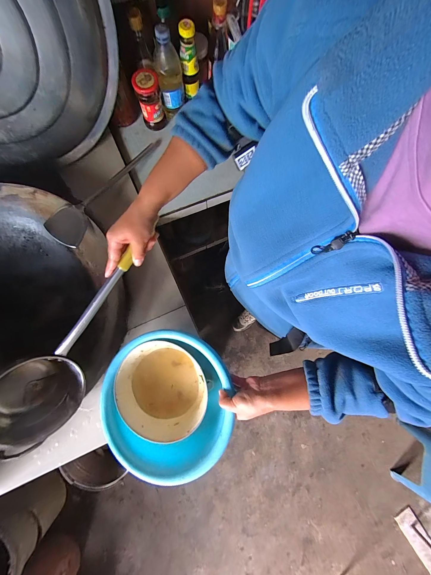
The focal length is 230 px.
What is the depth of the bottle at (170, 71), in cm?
59.6
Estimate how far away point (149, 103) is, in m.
0.593
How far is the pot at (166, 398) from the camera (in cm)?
52.3
